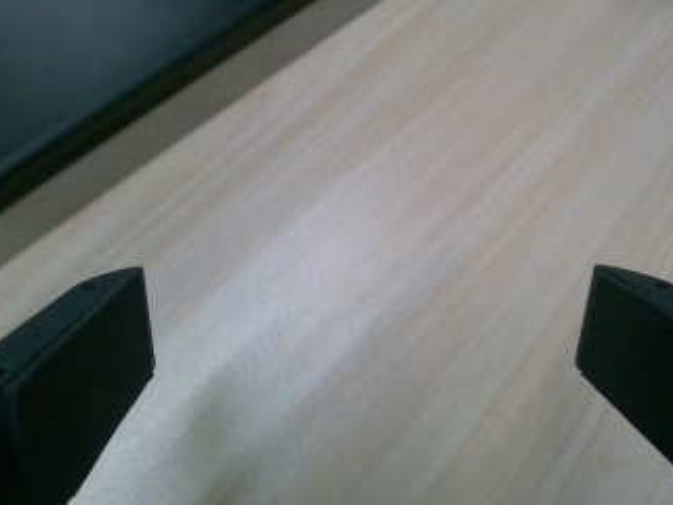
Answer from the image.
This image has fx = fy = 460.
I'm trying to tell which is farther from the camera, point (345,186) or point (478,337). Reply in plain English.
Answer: Measured from the camera, the farther of point (345,186) and point (478,337) is point (345,186).
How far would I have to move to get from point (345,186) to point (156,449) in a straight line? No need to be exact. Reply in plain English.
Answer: A straight line from point (345,186) to point (156,449) would be 0.10 m long.
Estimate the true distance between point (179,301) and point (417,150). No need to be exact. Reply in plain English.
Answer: The direct distance between point (179,301) and point (417,150) works out to 0.11 m.
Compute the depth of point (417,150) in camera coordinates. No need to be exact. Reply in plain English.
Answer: Point (417,150) has a depth from the camera of 0.18 m.
